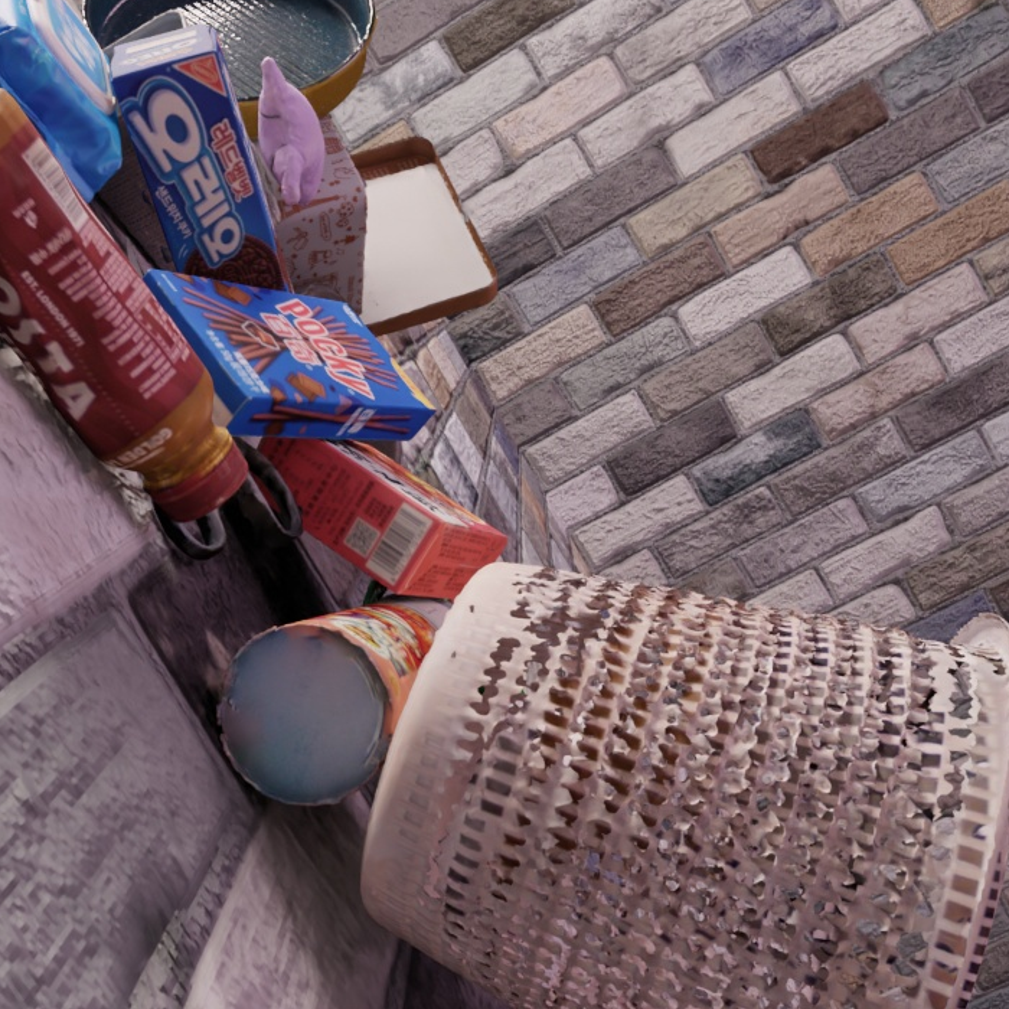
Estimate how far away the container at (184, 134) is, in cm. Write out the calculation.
Edges: (162, 14), (257, 286)
True size parallel to the image plane ≈ 16.7 cm
Size in the image = √((257 - 162)² + (286 - 14)²) = 288 px
Focal length ≈ 1320 px
Depth = focal length × true size / size in the image = 1320 × 16.7 / 288 = 76.5 cm
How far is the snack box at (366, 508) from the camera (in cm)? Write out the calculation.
Edges: (263, 440), (471, 578)
True size parallel to the image plane ≈ 12.9 cm
Size in the image = √((471 - 263)² + (578 - 440)²) = 250 px
Depth = focal length × true size / size in the image = 1320 × 12.9 / 250 = 68.1 cm
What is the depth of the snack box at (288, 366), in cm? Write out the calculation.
Edges: (145, 274), (434, 413)
True size parallel to the image plane ≈ 15.6 cm
Size in the image = √((434 - 145)² + (413 - 274)²) = 321 px
Depth = focal length × true size / size in the image = 1320 × 15.6 / 321 = 64.1 cm
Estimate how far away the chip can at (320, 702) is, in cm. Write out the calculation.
Edges: (235, 770), (448, 604)
True size parallel to the image plane ≈ 12.0 cm
Size in the image = √((448 - 235)² + (770 - 604)²) = 270 px
Depth = focal length × true size / size in the image = 1320 × 12.0 / 270 = 58.7 cm
